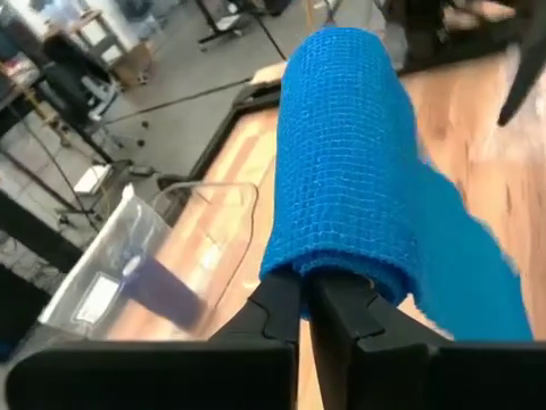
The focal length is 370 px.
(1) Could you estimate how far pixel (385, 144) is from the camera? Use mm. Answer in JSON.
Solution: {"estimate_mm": 111}
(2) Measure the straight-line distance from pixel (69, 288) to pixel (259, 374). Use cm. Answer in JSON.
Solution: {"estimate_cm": 35.3}
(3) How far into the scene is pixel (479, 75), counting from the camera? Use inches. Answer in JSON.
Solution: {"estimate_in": 19.6}
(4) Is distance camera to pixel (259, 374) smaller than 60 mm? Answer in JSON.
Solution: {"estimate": true}
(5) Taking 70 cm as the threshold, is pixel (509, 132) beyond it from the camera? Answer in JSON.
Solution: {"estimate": false}
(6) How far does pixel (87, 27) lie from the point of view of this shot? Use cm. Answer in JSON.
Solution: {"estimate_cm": 386.8}
